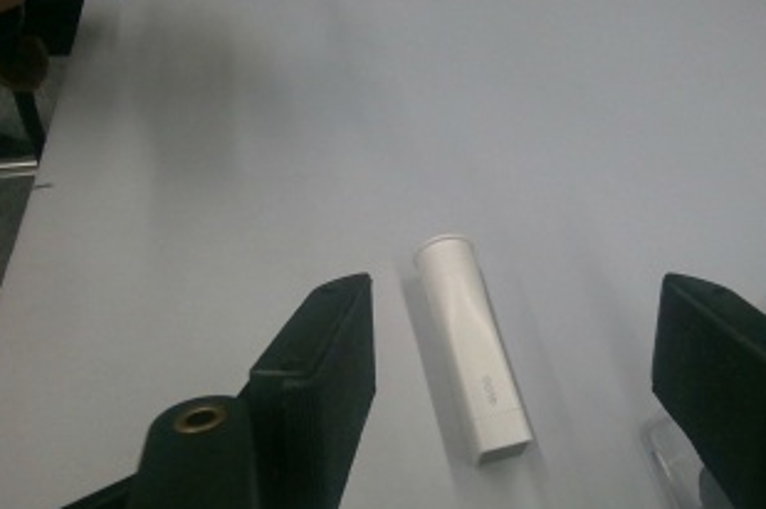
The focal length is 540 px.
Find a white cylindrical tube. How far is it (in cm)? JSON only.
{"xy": [497, 433], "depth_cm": 18.1}
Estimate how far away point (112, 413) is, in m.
0.194
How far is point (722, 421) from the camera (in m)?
0.080
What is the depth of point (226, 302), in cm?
22.4
